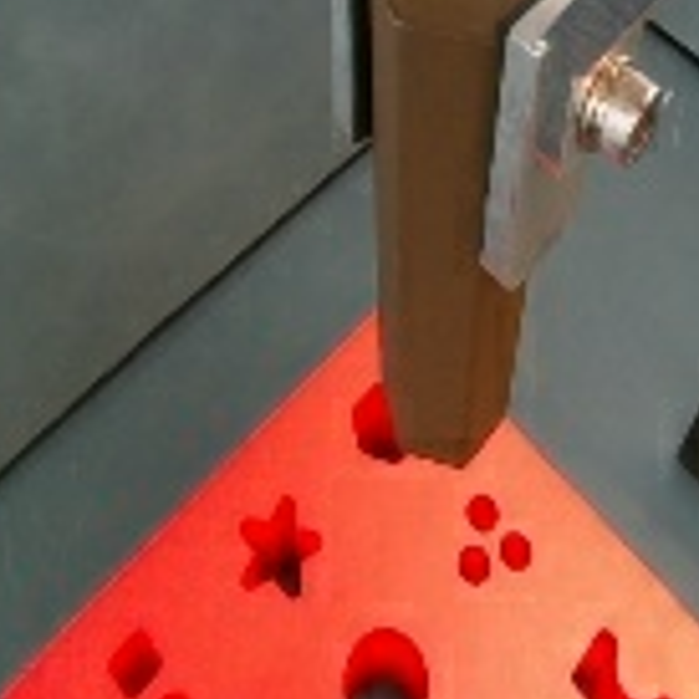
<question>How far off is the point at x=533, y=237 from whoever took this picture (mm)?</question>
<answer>Depth: 132 millimetres.</answer>
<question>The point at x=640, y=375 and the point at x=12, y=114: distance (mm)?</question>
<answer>About 362 millimetres apart.</answer>
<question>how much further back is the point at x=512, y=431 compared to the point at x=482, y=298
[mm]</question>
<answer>236 millimetres.</answer>
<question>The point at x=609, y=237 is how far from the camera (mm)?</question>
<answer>Looks like 511 millimetres.</answer>
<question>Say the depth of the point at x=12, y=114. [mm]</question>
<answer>414 millimetres or so.</answer>
